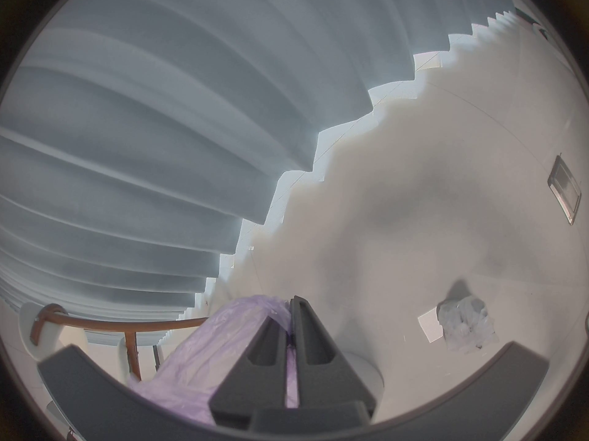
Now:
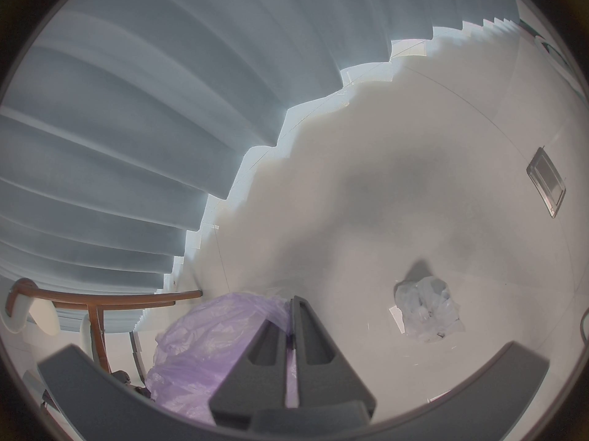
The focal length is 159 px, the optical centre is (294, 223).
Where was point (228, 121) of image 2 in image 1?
[263, 149]
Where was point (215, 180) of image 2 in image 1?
[250, 206]
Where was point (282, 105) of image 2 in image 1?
[313, 128]
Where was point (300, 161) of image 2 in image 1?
[337, 185]
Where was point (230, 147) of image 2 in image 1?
[264, 172]
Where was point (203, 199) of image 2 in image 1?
[238, 225]
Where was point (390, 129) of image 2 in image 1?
[425, 151]
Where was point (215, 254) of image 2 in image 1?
[252, 277]
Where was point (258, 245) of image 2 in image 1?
[299, 269]
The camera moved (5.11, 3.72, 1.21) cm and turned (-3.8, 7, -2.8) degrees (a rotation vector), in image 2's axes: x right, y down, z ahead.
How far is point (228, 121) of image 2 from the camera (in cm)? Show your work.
Match in image 1: (263, 149)
Lens distortion: too large to triangulate
Depth by eye ≈ 32.4 cm
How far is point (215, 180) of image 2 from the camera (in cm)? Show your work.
Match in image 1: (250, 206)
Lens distortion: too large to triangulate
Depth by eye ≈ 41.1 cm
